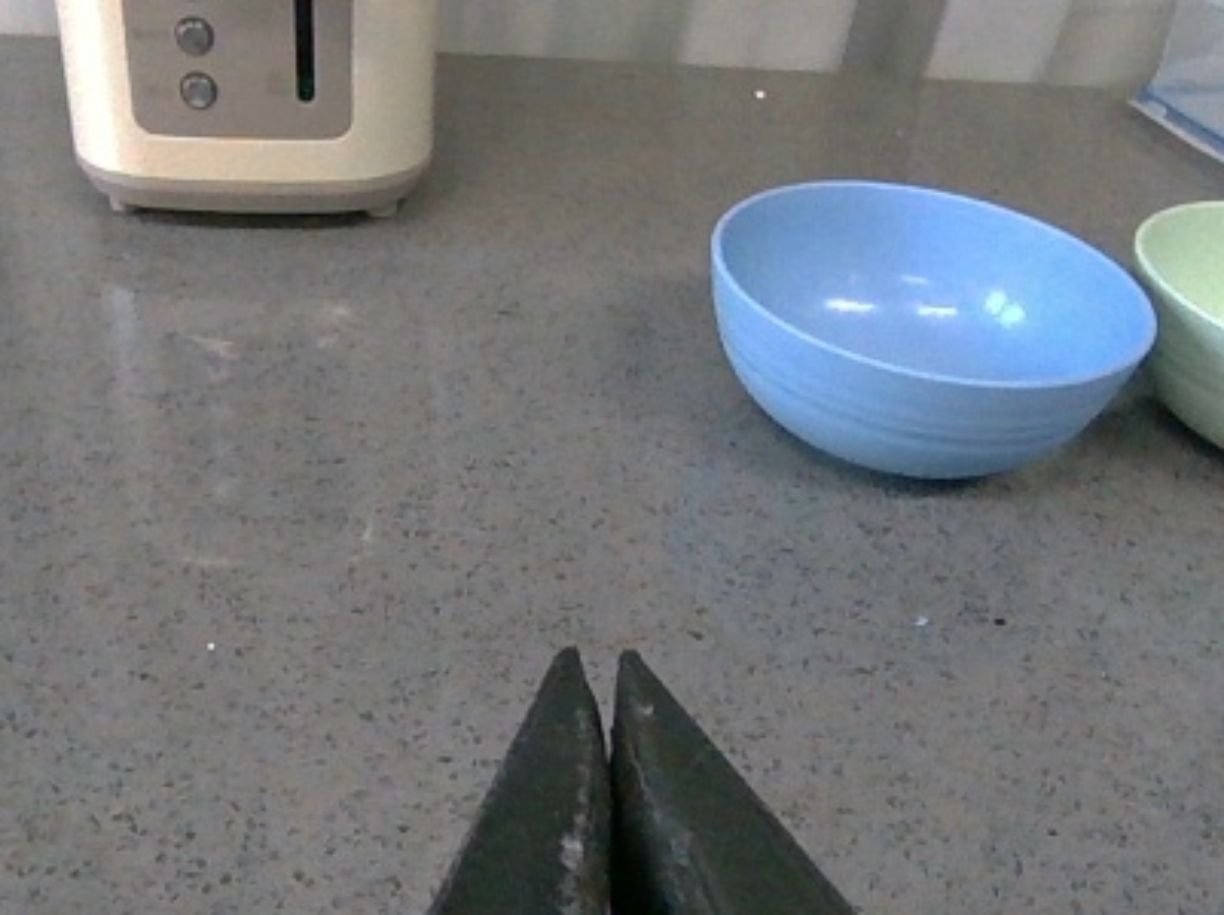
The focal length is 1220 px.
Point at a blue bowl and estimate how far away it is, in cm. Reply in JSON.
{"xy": [926, 330], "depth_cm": 43.2}
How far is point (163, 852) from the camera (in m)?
0.26
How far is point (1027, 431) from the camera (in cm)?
34.0
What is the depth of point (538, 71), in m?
0.71
